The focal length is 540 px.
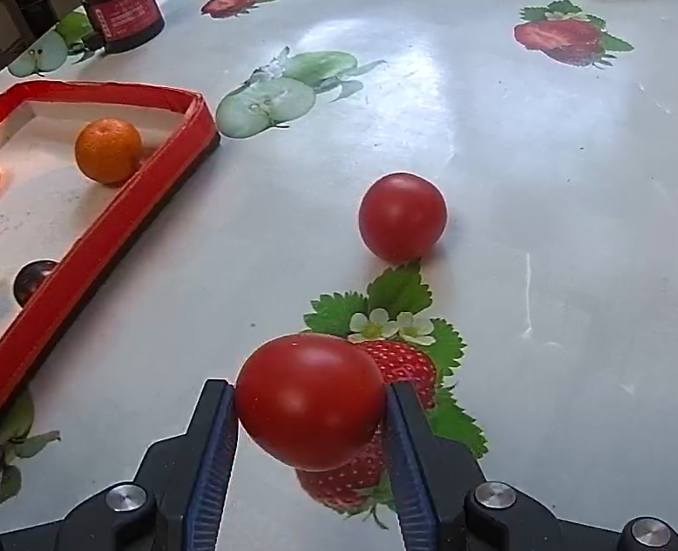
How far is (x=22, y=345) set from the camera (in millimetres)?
185

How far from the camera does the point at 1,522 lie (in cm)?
15.9

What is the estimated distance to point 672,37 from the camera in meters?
0.274

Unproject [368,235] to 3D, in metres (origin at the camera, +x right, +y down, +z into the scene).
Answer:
(0.011, -0.014, 0.197)

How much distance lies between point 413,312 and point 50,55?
1.326 ft

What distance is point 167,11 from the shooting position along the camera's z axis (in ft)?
1.397

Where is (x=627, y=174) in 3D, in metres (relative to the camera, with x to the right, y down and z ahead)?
(0.128, -0.043, 0.211)

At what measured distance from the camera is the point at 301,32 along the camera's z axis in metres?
0.339

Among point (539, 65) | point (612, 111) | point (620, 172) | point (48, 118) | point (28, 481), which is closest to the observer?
point (28, 481)

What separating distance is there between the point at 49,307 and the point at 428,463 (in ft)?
0.556

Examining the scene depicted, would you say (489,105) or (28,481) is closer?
(28,481)

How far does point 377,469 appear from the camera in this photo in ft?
0.517

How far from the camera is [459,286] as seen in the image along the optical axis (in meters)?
0.193

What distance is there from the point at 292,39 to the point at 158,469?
0.314 m

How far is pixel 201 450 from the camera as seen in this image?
92 millimetres

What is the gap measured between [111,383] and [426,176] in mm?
157

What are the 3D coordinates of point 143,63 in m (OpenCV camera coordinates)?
(-0.147, -0.161, 0.365)

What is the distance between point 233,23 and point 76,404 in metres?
0.307

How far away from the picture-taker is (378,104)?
270 mm

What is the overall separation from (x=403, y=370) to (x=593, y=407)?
0.214 ft

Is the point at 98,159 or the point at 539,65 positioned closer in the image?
the point at 98,159

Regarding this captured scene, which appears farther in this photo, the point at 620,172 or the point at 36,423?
the point at 620,172

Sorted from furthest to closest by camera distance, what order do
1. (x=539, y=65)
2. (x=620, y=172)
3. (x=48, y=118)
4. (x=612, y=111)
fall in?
(x=48, y=118), (x=539, y=65), (x=612, y=111), (x=620, y=172)
